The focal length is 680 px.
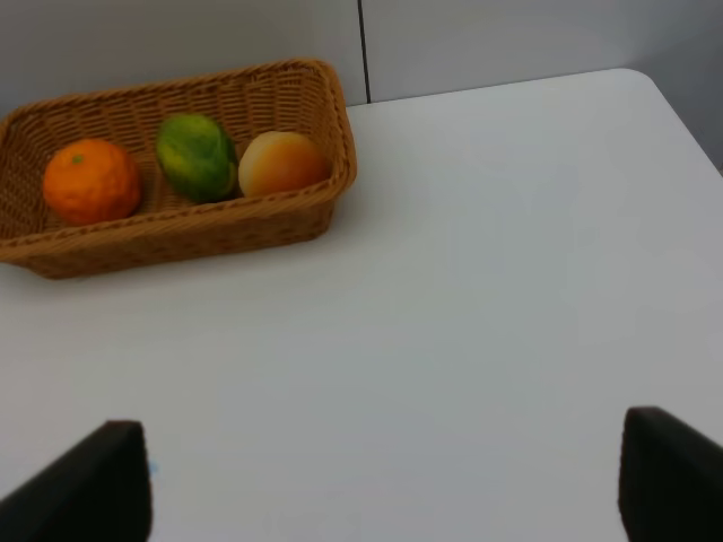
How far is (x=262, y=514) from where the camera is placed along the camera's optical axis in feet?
1.323

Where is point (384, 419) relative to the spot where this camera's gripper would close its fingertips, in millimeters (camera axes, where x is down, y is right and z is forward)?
(62, 11, 318)

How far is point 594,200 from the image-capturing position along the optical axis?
1.833 ft

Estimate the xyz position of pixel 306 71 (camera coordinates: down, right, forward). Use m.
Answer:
(-0.182, -0.048, 0.609)

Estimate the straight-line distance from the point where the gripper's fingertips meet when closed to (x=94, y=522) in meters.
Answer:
0.048

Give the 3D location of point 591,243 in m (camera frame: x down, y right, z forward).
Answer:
(-0.025, 0.178, 0.526)

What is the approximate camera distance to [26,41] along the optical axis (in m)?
0.601

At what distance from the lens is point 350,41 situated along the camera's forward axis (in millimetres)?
632

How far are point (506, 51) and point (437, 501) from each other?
446mm

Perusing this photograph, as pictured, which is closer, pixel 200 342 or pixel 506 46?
pixel 200 342

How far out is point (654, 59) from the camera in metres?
0.682

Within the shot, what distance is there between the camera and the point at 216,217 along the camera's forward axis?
19.27 inches

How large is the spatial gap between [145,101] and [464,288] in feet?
1.106

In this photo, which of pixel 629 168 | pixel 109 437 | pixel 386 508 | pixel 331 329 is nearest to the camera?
pixel 109 437

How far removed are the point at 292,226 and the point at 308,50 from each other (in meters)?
0.200

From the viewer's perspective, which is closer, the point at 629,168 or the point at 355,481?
the point at 355,481

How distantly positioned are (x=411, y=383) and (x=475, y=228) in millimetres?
158

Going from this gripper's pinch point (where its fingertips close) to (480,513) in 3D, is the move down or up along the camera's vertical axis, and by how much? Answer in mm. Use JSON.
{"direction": "down", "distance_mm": 104}

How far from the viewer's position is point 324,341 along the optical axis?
1.598ft

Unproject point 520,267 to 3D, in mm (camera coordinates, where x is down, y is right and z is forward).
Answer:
(-7, 121, 516)

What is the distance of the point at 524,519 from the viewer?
0.384 metres

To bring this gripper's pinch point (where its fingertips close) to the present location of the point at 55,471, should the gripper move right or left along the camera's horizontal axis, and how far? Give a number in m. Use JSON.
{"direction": "left", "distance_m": 0.048}

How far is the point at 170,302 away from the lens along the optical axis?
1.745 feet

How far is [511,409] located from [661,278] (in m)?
0.158

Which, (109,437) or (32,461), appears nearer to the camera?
(109,437)

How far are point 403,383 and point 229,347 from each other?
13.1 centimetres

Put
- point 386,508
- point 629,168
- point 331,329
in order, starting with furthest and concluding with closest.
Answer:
1. point 629,168
2. point 331,329
3. point 386,508
